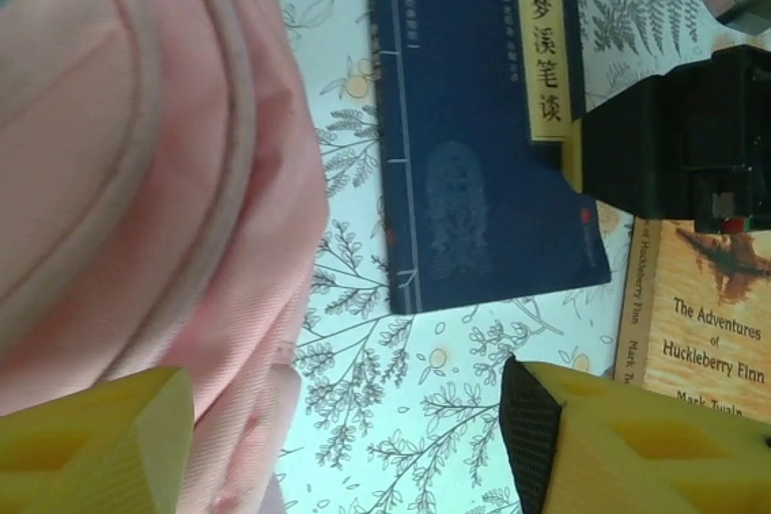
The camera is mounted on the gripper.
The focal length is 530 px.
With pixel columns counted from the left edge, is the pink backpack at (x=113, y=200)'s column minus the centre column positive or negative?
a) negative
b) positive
a
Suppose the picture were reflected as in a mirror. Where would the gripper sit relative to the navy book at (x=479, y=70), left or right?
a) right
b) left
a
